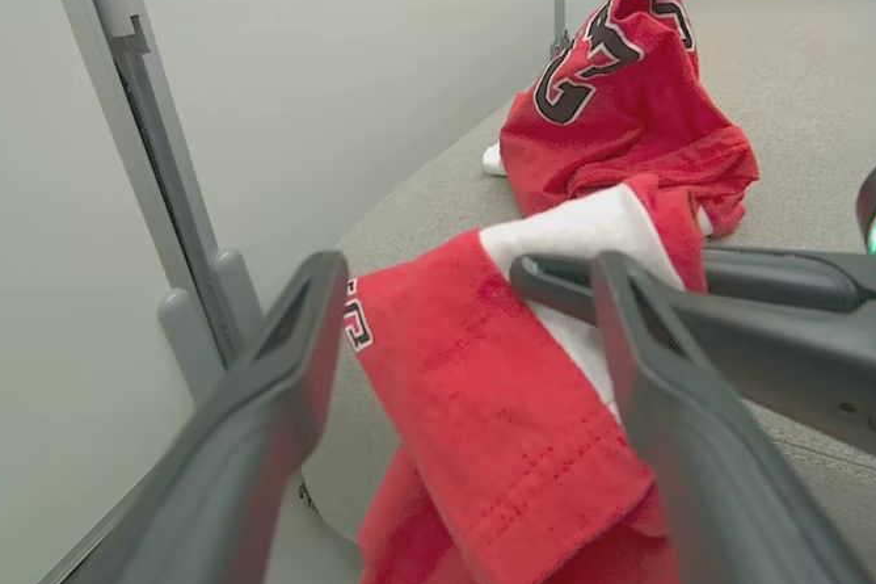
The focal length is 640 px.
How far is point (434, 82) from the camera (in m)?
1.07
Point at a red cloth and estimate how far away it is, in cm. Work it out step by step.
Pixel: (615, 117)
Edge pixels: (511, 186), (706, 94)
Size in pixels = sqrt((706 - 511)^2 + (186 - 94)^2) = 216 px
True size: about 14.9 cm
Distance = focal length * true size / size in pixels = 640 * 14.9 / 216 = 44.1 cm
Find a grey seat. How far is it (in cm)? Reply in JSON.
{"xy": [849, 78], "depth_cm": 64.8}
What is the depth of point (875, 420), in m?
0.15
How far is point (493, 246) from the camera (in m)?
0.19
